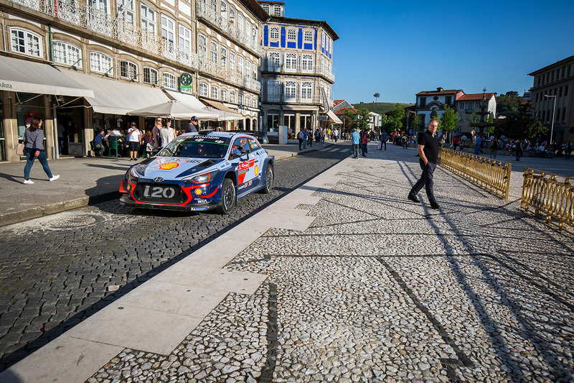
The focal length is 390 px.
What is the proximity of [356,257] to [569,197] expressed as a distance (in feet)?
15.3

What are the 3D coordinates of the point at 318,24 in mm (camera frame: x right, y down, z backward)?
(4089, -21900, -50875)

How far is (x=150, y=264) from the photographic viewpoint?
4.89 meters

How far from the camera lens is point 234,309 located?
363 centimetres

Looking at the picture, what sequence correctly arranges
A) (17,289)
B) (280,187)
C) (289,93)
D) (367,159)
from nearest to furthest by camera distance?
(17,289)
(280,187)
(367,159)
(289,93)

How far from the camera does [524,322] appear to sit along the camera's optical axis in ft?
11.3

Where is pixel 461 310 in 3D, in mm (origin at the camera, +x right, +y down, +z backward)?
(1655, 1128, -3678)

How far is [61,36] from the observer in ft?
53.7

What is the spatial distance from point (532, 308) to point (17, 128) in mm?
17521

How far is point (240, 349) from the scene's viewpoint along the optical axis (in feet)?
9.80

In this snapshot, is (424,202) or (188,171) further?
(424,202)

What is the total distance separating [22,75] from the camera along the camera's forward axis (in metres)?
13.3

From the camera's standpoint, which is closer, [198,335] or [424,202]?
[198,335]

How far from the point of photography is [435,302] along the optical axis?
3.86m

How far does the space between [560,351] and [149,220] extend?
6.27m

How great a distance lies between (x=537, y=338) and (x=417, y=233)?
3.38 m

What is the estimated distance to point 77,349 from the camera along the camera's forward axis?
2.89m

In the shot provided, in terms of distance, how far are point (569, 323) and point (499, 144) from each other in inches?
1495

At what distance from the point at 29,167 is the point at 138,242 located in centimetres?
573

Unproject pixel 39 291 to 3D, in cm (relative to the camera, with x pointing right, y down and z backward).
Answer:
(-254, 102, -398)

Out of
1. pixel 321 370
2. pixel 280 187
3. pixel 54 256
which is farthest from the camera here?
pixel 280 187

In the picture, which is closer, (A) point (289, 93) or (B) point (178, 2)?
(B) point (178, 2)

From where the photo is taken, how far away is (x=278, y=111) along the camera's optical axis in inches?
2041
